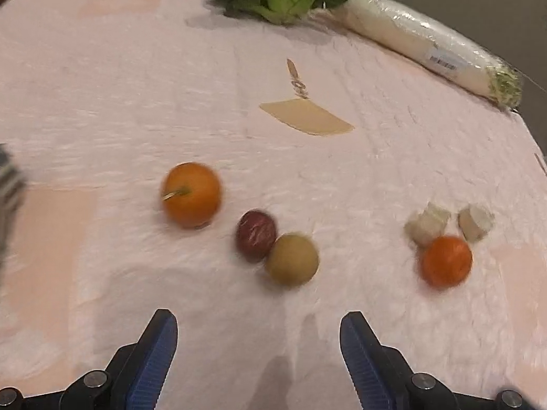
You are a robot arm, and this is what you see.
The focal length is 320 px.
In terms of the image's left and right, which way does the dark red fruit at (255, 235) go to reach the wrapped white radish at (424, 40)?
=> right
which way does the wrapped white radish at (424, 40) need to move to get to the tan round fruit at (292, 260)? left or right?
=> left
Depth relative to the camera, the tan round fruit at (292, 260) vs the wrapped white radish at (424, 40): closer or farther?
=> closer
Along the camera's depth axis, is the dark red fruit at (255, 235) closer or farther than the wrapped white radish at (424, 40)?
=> closer
